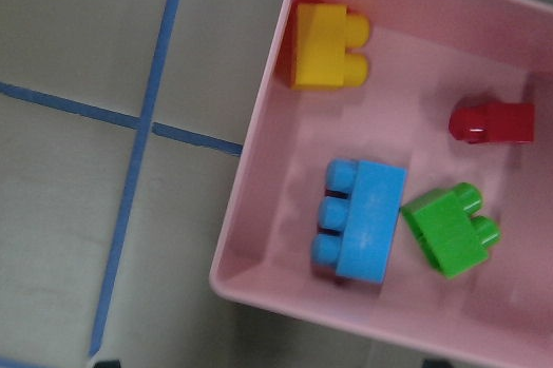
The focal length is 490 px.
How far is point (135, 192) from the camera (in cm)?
42.0
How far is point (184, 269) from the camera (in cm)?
42.6
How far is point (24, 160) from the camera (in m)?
0.416
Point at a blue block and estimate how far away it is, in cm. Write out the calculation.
Pixel: (357, 219)
Endpoints: (345, 276), (368, 162)
Apparent span = √((368 - 345)² + (276 - 162)²) = 116 px
Actual span ≈ 9.4 cm
Distance = focal length × actual span / apparent span = 490 × 9.4 / 116 = 39.7 cm
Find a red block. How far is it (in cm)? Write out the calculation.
Pixel: (491, 122)
Endpoints: (491, 102), (491, 141)
Apparent span = 141 - 102 = 39 px
Actual span ≈ 3.1 cm
Distance = focal length × actual span / apparent span = 490 × 3.1 / 39 = 38.9 cm
